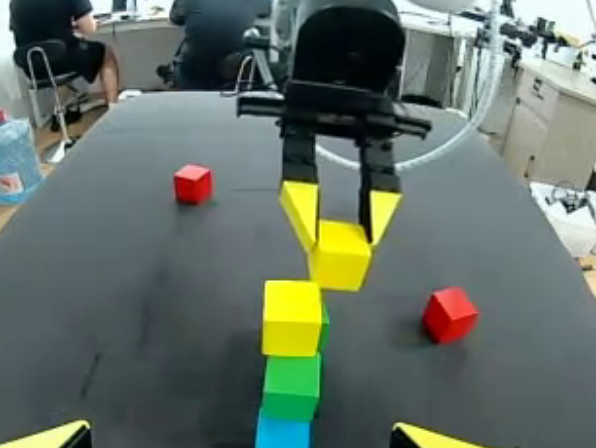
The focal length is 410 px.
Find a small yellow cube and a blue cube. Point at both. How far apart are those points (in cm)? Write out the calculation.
Small yellow cube: pixel (343, 252), depth ≈ 22.6 cm
Blue cube: pixel (283, 441), depth ≈ 21.9 cm
Gap in the image plane ≈ 11.2 cm
Depth gap = 22.6 - 21.9 = 0.7 cm
Straight-line distance = √(gap in the image plane² + depth gap²) = √(11.2² + 0.7²) = 11.2 cm
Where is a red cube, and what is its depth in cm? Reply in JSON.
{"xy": [450, 314], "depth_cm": 28.5}
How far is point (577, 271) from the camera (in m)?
0.361
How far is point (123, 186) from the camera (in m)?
0.484
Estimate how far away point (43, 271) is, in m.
0.372
